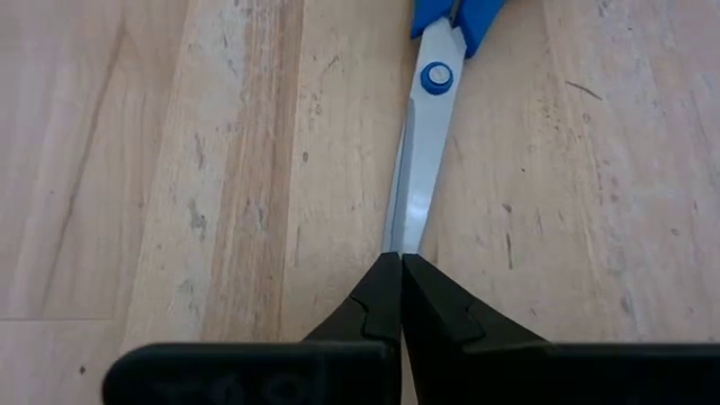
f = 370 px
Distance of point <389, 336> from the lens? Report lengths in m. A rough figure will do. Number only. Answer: 0.06
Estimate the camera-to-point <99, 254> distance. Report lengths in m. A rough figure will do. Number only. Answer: 0.09
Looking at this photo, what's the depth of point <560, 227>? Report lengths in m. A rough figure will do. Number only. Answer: 0.09
